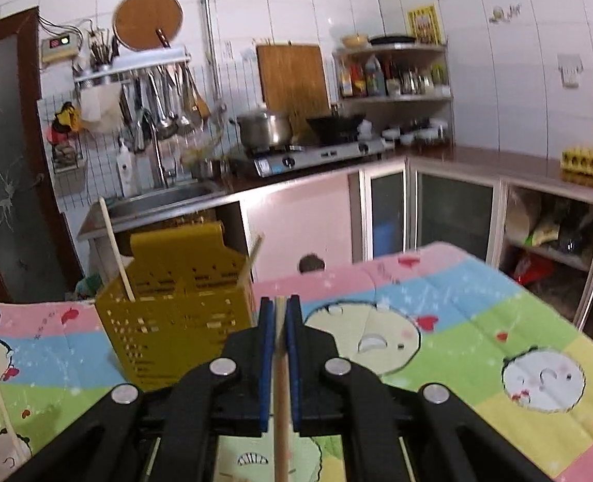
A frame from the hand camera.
Between point 383,9 and point 48,230, the more distant from the lens is point 383,9.
The camera sees point 473,27 at a depth of 135 centimeters.
The estimated depth of point 493,227 from the camera is 120 centimeters.
The camera is separated from point 546,302 by 112 centimeters.
